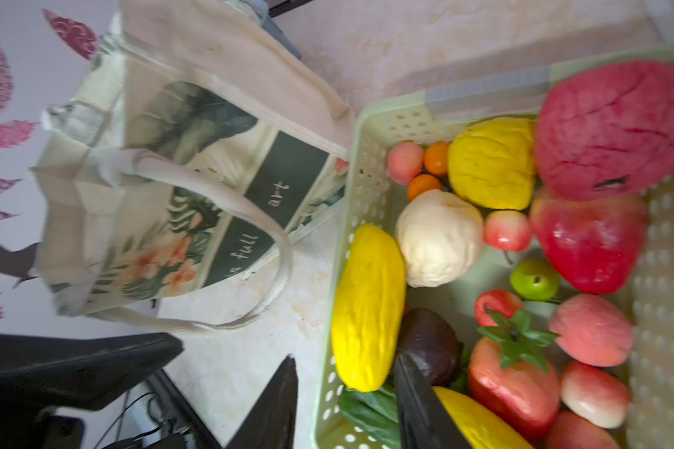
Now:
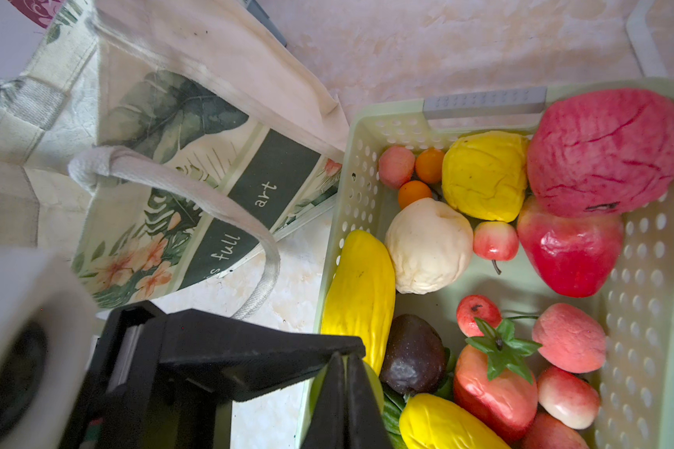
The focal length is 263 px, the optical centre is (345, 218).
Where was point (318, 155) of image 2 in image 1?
[327, 154]
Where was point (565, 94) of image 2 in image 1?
[568, 71]
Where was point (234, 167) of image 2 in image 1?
[248, 168]
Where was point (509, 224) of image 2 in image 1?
[521, 212]
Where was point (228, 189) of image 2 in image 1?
[244, 190]
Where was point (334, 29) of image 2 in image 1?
[343, 36]
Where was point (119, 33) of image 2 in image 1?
[141, 50]
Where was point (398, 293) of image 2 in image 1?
[409, 287]
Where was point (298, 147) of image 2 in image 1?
[307, 147]
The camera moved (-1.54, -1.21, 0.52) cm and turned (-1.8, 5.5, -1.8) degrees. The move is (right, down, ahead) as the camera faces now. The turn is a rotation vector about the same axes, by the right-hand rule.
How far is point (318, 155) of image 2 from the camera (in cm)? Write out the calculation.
In image 1: (327, 154)
Lens distortion: small
Corrected for the turn = (327, 154) rotated by (1.8, -5.5, 1.8) degrees = (303, 143)
Disparity in x = 303 - 318 = -15 px
Pixels from centre = 303 - 345 = -42 px
Depth = (focal length * move right - pixels from centre * move ahead) / disparity = (263 * (-1.54) - (-42) * 0.52) / (-15) = (-405.02 - (-21.84)) / (-15) = -383.18 / (-15) = 25.5 cm
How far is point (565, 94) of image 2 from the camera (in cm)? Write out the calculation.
In image 1: (568, 71)
Lens distortion: small, but non-square pixels can throw off triangulation
Depth ~ 16.4 cm
